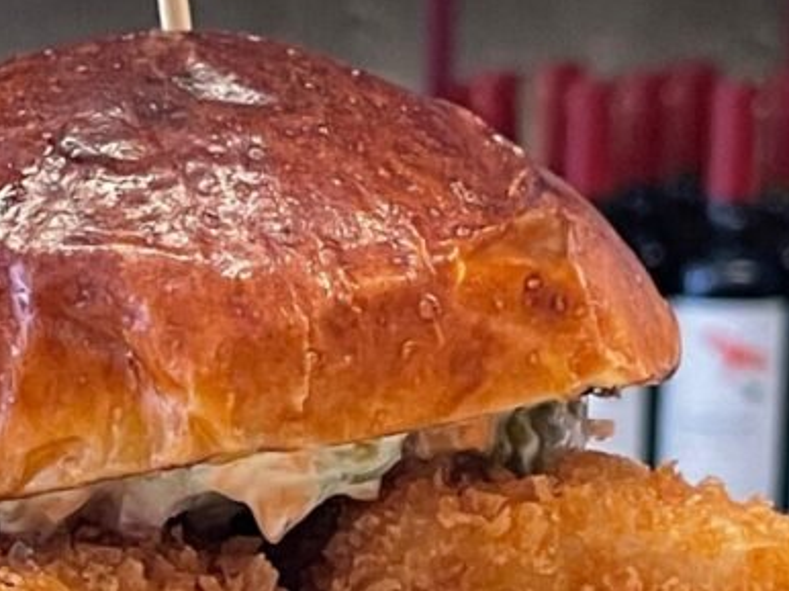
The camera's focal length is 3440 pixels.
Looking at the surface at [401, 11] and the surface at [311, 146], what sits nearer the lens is the surface at [311, 146].
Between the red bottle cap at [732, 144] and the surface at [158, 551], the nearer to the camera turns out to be the surface at [158, 551].
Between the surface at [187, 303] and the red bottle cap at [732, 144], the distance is 108 centimetres.
